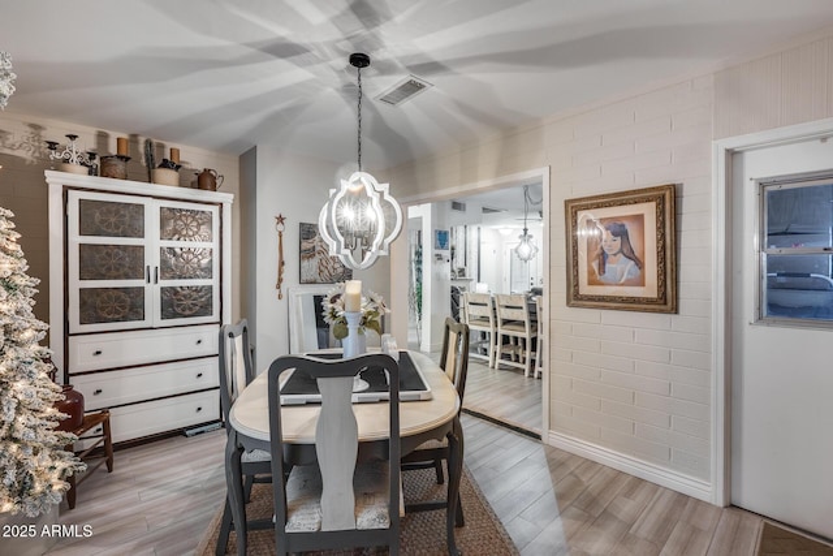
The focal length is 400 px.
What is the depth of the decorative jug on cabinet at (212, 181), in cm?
343.8
